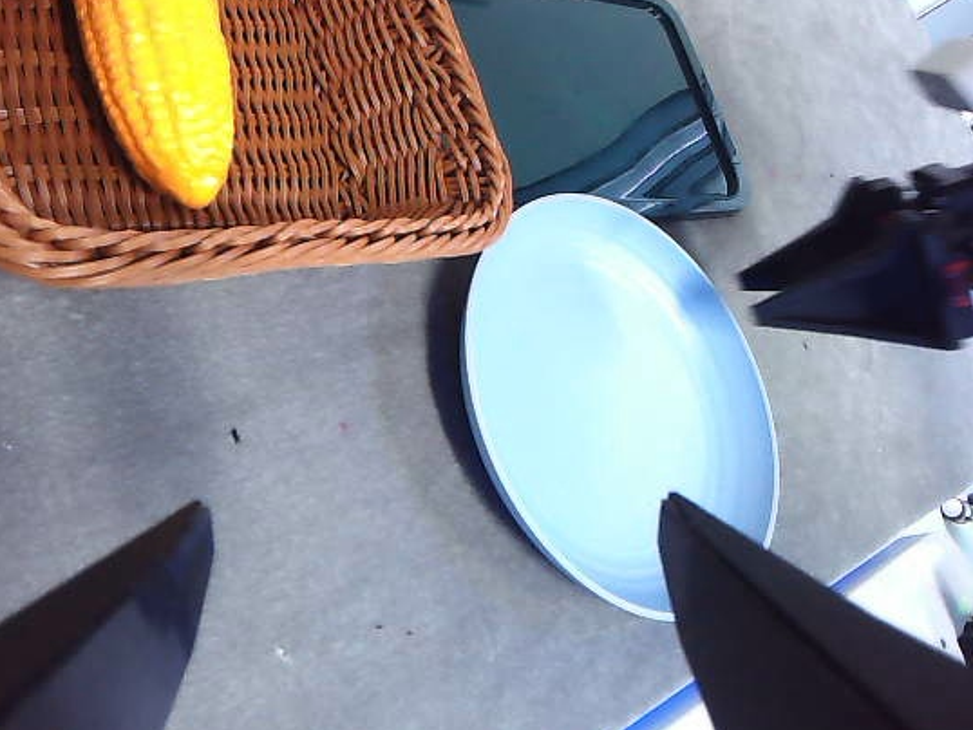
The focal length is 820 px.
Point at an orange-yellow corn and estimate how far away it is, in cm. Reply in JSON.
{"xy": [156, 40], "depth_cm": 26.1}
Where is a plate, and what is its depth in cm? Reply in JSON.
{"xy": [626, 378], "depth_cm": 41.8}
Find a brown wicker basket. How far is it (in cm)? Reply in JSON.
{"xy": [299, 158], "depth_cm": 33.7}
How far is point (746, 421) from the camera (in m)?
0.437
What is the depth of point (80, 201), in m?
0.276
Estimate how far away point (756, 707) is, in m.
0.092
